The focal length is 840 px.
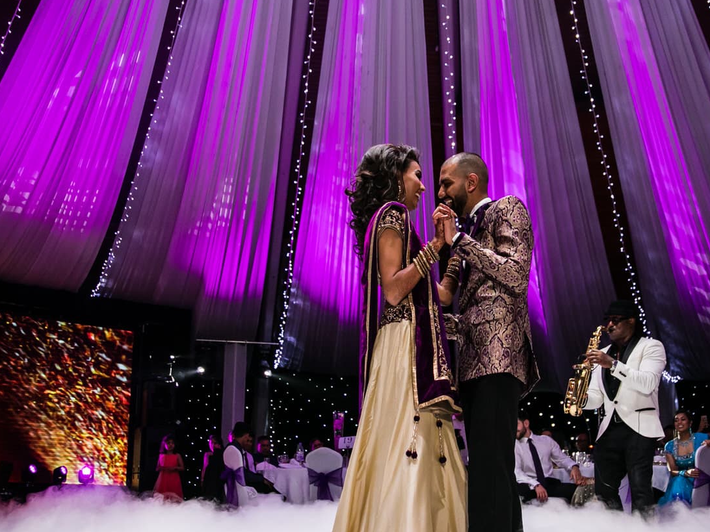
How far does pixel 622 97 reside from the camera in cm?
634

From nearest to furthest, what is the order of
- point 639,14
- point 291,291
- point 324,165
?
1. point 639,14
2. point 324,165
3. point 291,291

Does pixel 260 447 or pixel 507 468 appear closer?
pixel 507 468

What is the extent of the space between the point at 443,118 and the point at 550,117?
1.22 m

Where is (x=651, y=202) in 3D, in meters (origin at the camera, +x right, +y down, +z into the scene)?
(2.67, -0.57, 7.39)

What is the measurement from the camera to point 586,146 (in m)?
8.58

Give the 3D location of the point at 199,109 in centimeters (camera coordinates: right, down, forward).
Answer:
(-121, -123, 673)

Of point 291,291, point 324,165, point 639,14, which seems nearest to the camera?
point 639,14

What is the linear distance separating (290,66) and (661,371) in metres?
4.07

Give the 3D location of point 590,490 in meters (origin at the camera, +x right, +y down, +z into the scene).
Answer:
(1.61, 1.53, 5.64)

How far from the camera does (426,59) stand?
6.24m

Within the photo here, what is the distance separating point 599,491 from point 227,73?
154 inches

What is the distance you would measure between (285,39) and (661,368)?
3.58 metres

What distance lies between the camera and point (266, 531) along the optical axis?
4198mm

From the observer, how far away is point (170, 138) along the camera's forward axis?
691cm

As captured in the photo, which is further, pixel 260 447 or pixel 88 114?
pixel 260 447

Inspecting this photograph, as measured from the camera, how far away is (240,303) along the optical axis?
9.54m

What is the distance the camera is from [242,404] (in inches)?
425

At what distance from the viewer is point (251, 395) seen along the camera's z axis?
11.4 m

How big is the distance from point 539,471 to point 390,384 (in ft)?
14.5

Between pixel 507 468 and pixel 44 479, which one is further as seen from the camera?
pixel 44 479

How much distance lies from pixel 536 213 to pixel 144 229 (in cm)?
368

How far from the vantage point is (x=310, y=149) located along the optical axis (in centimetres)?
788
